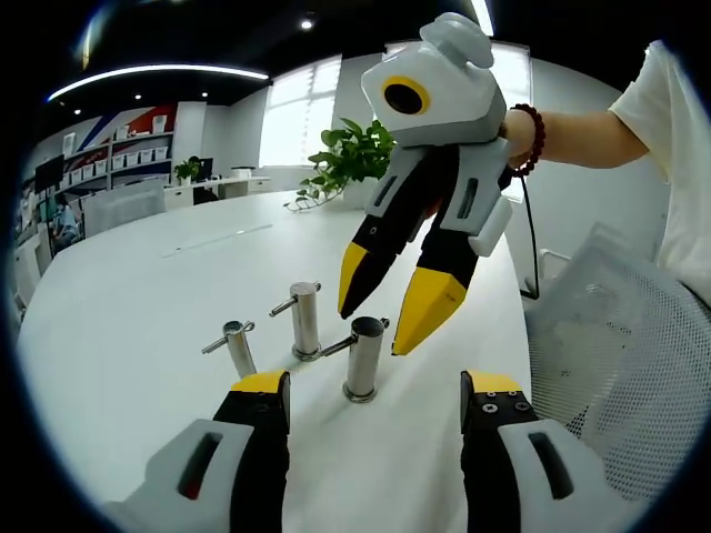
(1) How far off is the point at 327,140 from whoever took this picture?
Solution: 0.813 m
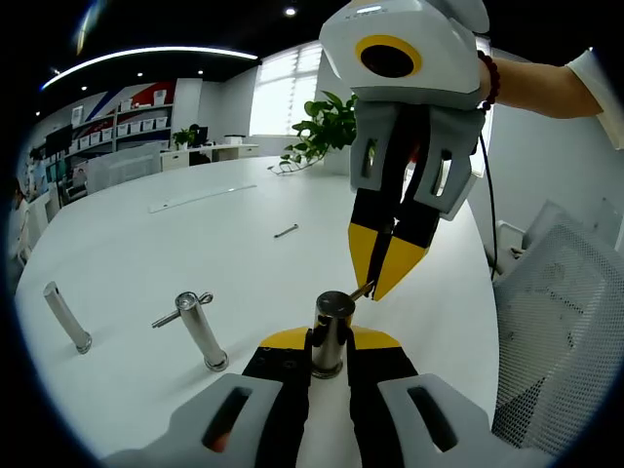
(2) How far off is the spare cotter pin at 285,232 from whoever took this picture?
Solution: 0.297 m
